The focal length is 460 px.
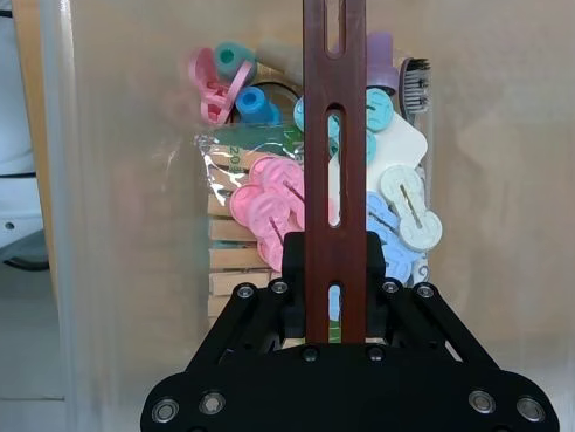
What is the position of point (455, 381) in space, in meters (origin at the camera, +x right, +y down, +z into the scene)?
(0.042, 0.041, 0.114)

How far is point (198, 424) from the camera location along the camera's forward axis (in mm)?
106

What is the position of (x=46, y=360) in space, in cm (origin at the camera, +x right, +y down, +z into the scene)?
(-47.1, 28.0, 91.2)

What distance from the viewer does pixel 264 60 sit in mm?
314

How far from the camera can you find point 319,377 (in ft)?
0.383

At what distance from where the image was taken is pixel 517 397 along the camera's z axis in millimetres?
109

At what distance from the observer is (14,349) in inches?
35.57

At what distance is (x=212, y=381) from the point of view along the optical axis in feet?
0.385

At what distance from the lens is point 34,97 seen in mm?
331

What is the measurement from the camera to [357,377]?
0.116 metres

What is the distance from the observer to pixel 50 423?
94.3cm

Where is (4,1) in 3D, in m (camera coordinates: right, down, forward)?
(-0.270, -0.204, 0.431)
